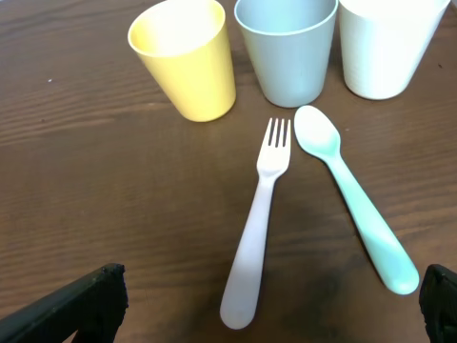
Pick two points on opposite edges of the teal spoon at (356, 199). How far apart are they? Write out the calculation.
Physical size ≈ 16.5 cm
Opposite edges: (300, 107), (412, 291)
Size in the image = √((412 − 300)² + (291 − 107)²) = 215 px
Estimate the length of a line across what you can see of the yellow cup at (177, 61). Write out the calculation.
Physical size ≈ 6.4 cm
Opposite edges: (146, 66), (229, 54)
Size in the image = √((229 − 146)² + (66 − 54)²) = 84 px
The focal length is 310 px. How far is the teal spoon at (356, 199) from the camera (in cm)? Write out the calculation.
Depth = focal length × physical size / size in the image = 310 × 16.5 / 215 = 23.8 cm
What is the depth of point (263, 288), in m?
0.20
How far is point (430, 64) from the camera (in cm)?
29.0
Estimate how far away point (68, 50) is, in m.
0.39
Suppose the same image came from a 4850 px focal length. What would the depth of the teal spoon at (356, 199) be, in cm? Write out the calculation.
Depth = focal length × physical size / size in the image = 4850 × 16.5 / 215 = 372.2 cm
